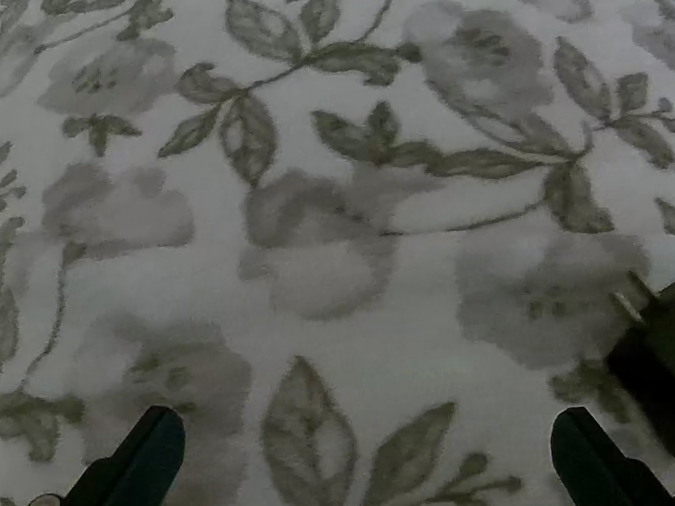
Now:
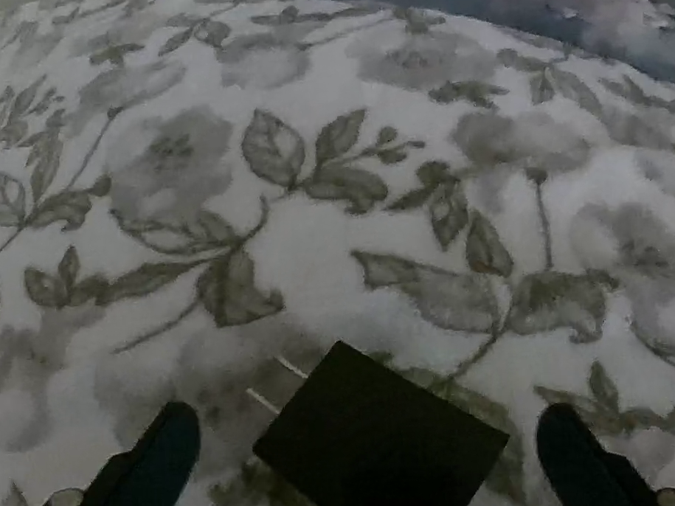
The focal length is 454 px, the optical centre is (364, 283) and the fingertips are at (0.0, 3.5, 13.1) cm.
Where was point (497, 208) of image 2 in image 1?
out of view
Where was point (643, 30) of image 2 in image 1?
out of view
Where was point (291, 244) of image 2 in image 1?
[614, 174]
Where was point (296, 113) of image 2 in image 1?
[594, 54]
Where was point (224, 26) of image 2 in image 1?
out of view
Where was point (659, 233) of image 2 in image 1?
out of view
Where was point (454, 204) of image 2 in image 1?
out of view
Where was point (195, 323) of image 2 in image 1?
[541, 220]
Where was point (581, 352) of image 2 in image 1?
out of view
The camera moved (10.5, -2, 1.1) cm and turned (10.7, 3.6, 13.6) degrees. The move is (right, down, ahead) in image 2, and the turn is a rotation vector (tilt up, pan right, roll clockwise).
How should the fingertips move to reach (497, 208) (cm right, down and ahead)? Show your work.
Same point in image 1: out of view, so can't triangulate
Depth ≈ 16.7 cm
Right of the camera ≈ 5.1 cm
Down from the camera ≈ -2.9 cm
From the fingertips = (right, down, depth) - fingertips = (5.1, -2.9, 16.7) - (0.0, 3.5, 13.1) = (5.1, -6.4, 3.6) cm
If I closed now, would that point be between the fingertips? no
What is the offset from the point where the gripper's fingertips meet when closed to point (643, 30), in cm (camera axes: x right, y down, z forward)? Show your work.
Same point in image 1: out of view, so can't triangulate
Depth ≈ 20.7 cm
Right of the camera ≈ 17.1 cm
Down from the camera ≈ -15.5 cm
From the fingertips = (right, down, depth) - fingertips = (17.1, -15.5, 20.7) - (0.0, 3.5, 13.1) = (17.1, -19.0, 7.6) cm
If I closed now, would that point be between the fingertips? no
